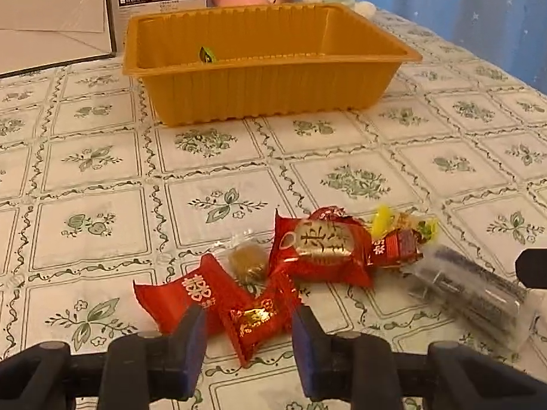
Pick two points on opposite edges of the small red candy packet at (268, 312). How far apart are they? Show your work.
Physical size ≈ 4.4 cm
Opposite edges: (232, 342), (296, 289)
Apparent size = √((296 - 232)² + (342 - 289)²) = 83 px
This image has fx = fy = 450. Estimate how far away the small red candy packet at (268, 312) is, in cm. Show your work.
Depth = focal length × physical size / apparent size = 450 × 4.4 / 83 = 23.9 cm
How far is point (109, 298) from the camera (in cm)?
25.3
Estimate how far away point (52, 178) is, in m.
0.349
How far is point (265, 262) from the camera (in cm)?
26.4
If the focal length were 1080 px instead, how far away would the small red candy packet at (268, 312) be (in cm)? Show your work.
Depth = focal length × physical size / apparent size = 1080 × 4.4 / 83 = 57.3 cm
